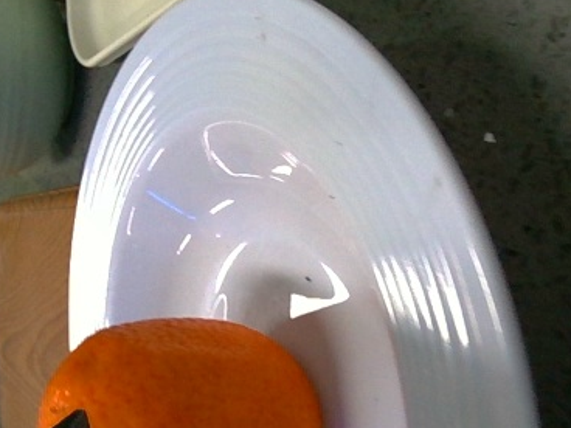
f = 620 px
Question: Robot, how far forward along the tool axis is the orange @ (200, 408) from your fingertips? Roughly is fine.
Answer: 3 cm forward.

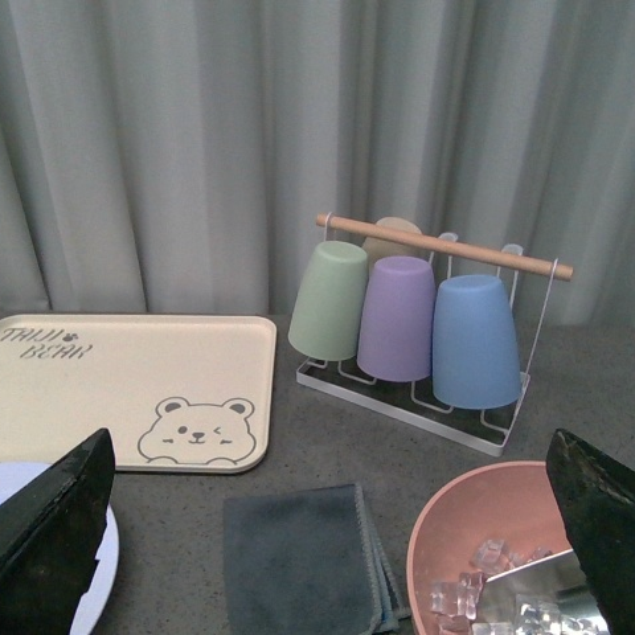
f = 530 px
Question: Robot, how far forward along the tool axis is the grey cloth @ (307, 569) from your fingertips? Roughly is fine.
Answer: 17 cm forward.

